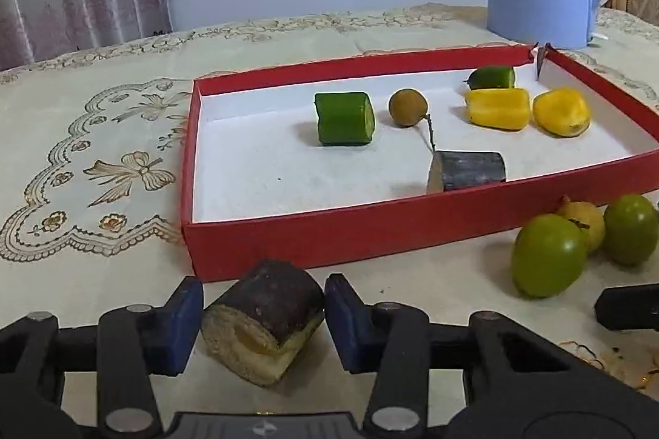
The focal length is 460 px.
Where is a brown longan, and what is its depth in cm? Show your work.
Position in the image: (408, 107)
Endpoints: (399, 90), (417, 125)
Apparent span = √((417 − 399)² + (125 − 90)²) = 39 px
True span ≈ 2.7 cm
Distance from the camera = focal length × true span ÷ apparent span = 460 × 2.7 ÷ 39 = 31.8 cm
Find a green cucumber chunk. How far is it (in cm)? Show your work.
Position in the image: (342, 118)
Endpoints: (344, 92), (345, 146)
Apparent span = √((345 − 344)² + (146 − 92)²) = 54 px
True span ≈ 3.4 cm
Distance from the camera = focal length × true span ÷ apparent span = 460 × 3.4 ÷ 54 = 29.0 cm
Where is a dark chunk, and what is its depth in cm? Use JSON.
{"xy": [467, 169], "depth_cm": 19.6}
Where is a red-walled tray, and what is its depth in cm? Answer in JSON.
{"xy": [419, 220], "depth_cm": 19.1}
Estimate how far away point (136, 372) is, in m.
0.072
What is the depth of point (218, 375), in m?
0.156
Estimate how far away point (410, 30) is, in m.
0.543
